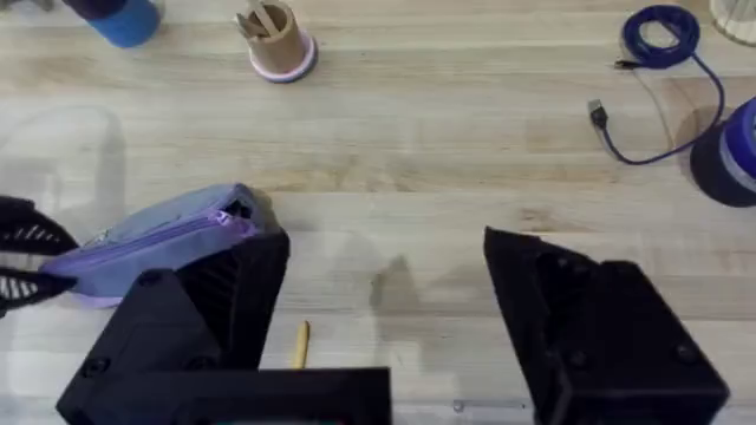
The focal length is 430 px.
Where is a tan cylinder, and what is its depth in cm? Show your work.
Position in the image: (279, 51)
Endpoints: (250, 46), (298, 27)
Size in the image = sqrt((298 - 250)^2 + (46 - 27)^2) = 52 px
Actual size ≈ 5.6 cm
Distance = focal length * actual size / size in the image = 430 * 5.6 / 52 = 46.3 cm
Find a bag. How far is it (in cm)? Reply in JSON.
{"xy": [193, 226], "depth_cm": 40.3}
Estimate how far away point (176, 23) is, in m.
0.565
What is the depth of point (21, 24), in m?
0.580
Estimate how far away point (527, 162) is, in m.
0.492
